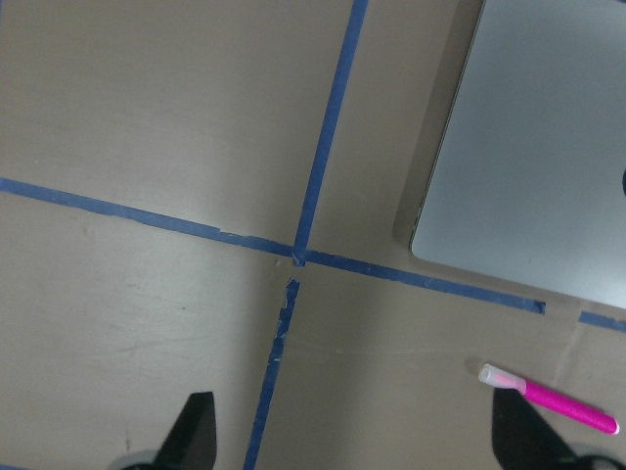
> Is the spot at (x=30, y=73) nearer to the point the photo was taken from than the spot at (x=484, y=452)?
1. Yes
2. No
1
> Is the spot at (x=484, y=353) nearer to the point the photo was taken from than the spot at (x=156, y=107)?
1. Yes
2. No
2
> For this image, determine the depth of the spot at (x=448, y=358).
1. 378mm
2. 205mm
1
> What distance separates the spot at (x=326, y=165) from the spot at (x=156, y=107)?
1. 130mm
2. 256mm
1
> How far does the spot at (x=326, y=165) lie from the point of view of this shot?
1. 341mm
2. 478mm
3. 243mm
1
